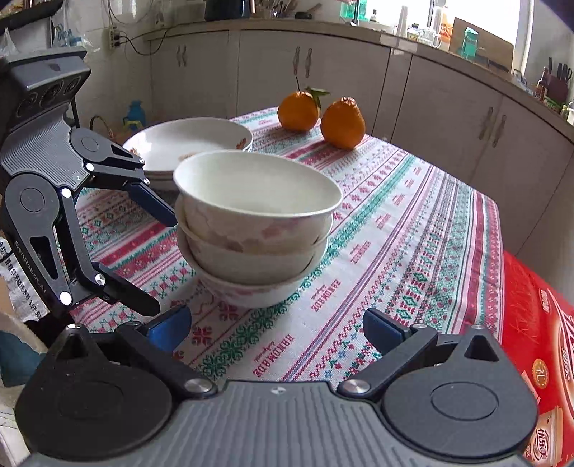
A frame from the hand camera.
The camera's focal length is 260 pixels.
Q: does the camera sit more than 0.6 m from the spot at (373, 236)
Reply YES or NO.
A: NO
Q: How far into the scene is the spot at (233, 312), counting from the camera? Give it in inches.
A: 8.0
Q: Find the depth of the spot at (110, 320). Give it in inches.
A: 7.0
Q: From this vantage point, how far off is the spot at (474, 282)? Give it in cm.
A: 24.8
